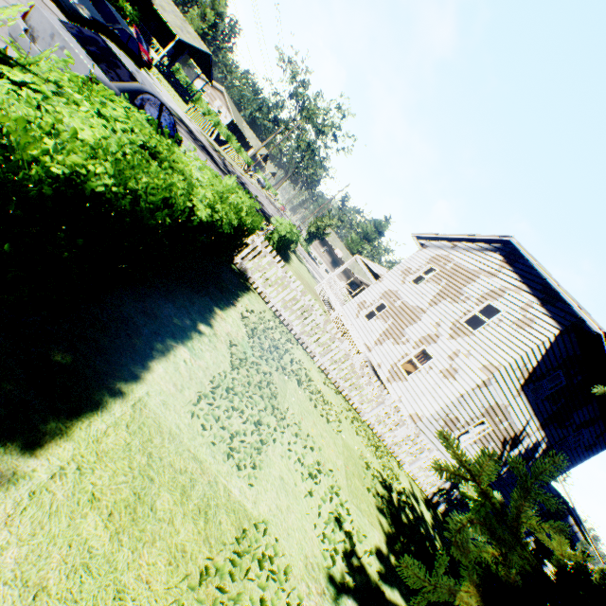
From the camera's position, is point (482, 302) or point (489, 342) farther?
point (482, 302)

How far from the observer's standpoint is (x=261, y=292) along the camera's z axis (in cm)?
1024

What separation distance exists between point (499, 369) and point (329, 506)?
966 cm

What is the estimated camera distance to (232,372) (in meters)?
5.05

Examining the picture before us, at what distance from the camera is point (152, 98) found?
7.25 meters

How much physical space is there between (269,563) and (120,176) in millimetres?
3929

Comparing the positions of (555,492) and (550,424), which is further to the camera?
(555,492)

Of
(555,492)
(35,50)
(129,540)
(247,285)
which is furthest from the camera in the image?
(555,492)

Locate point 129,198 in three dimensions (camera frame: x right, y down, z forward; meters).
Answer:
(-1.38, -0.83, 2.41)

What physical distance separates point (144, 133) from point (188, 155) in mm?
860

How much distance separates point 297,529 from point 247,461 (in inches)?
42.9

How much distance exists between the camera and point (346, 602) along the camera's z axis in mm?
3816

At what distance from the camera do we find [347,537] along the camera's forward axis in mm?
4832

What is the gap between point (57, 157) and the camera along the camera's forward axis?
1.60 metres

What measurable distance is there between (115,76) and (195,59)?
147 feet

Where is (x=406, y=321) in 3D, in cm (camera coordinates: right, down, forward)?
(556, 99, 1625)

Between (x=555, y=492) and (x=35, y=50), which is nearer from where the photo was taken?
(x=35, y=50)

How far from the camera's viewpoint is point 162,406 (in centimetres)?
339

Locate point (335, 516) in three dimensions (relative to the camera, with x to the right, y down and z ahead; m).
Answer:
(0.52, 3.41, 4.84)

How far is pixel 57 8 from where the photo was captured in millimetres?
12359

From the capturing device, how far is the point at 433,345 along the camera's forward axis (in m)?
14.1

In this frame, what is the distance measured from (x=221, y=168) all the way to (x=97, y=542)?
27180 mm

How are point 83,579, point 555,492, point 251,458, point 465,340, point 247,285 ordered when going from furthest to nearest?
point 555,492 > point 465,340 > point 247,285 > point 251,458 > point 83,579
